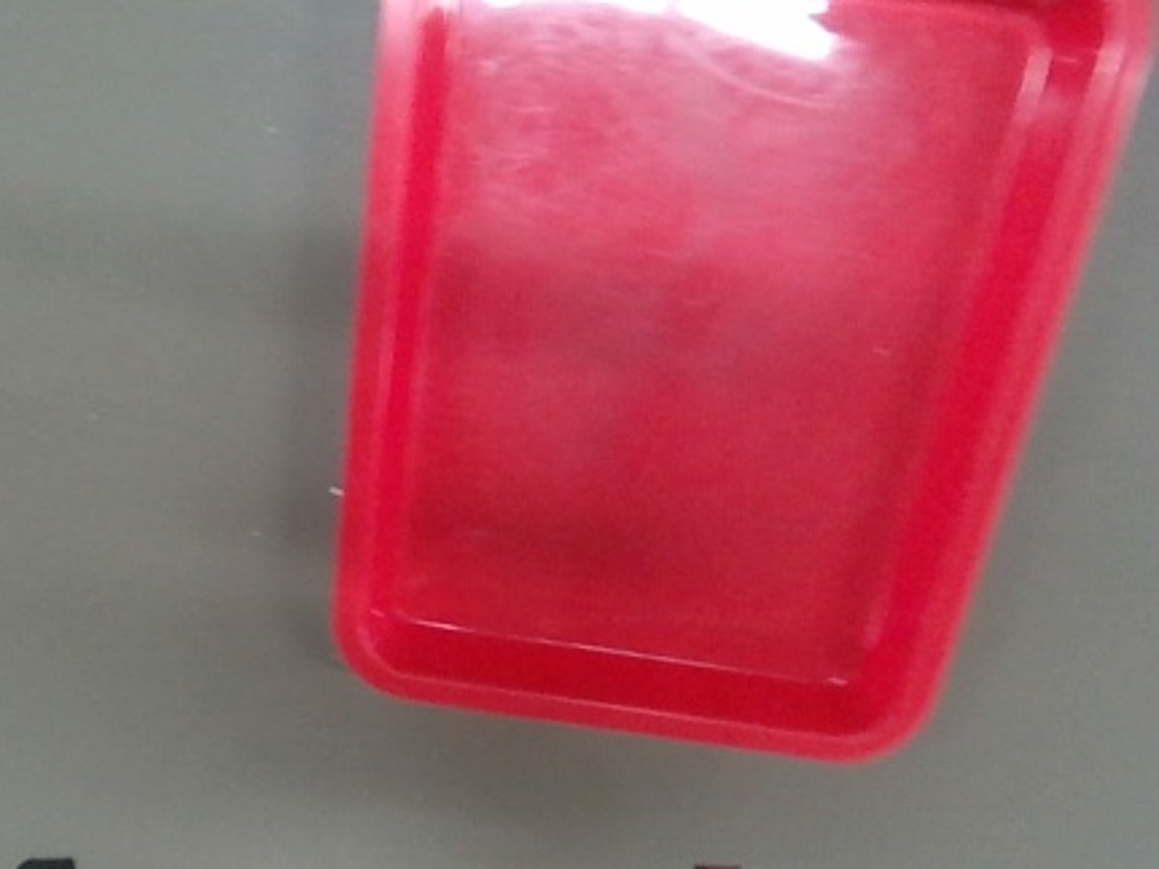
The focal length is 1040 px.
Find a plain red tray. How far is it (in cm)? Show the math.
Position in the image: (740, 162)
Edge pixels: (363, 271), (1047, 352)
Span in pixels = √((1047 − 363)² + (352 − 271)²) = 689 px
Physical span ≈ 26.1 cm
Distance = focal length × physical span / span in pixels = 1040 × 26.1 / 689 = 39.4 cm
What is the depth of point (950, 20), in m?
0.38
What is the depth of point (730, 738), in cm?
46.4
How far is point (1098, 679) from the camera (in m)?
0.47
